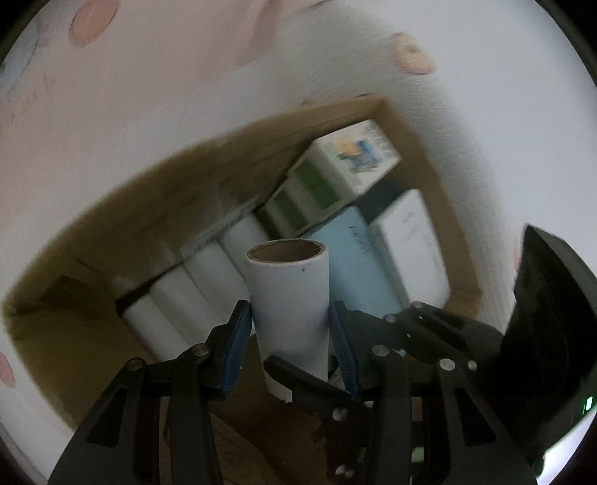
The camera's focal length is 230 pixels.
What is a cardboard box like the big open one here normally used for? It is normally used for storing or carrying things.
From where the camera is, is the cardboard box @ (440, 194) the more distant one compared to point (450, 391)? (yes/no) yes
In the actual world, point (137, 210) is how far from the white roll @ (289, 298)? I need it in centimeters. 8.5 cm
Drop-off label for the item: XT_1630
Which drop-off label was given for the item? XT_1630
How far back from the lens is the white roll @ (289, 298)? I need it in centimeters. 10.6 cm
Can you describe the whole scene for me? A black gripper reaches over an open brown cardboard box that contains white rolls and several small boxes, one of them light blue. The cardboard box sits on a pale fabric surface with pinkish spots.
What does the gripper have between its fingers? A white roll
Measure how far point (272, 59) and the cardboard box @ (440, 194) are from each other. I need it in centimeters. 28.7 cm
